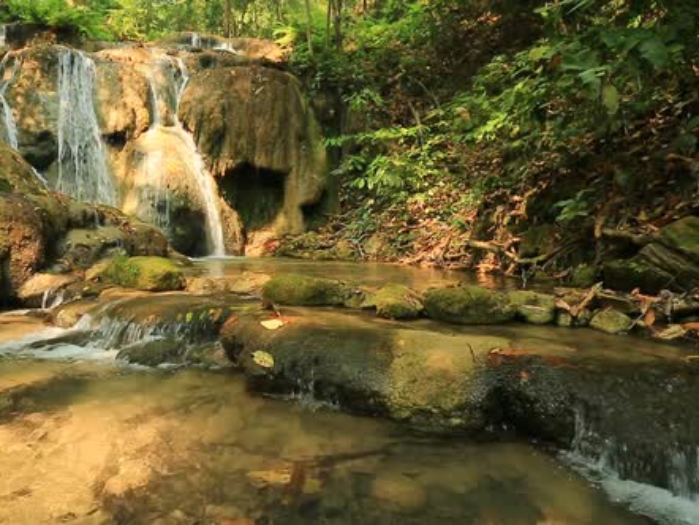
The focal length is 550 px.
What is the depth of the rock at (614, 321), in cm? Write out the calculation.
Endpoints: (592, 315), (632, 327)
Actual size ≈ 32.6 cm
Apparent size = √((632 − 592)² + (327 − 315)²) = 42 px
Distance from the camera = focal length × actual size / apparent size = 550 × 32.6 / 42 = 426.9 cm
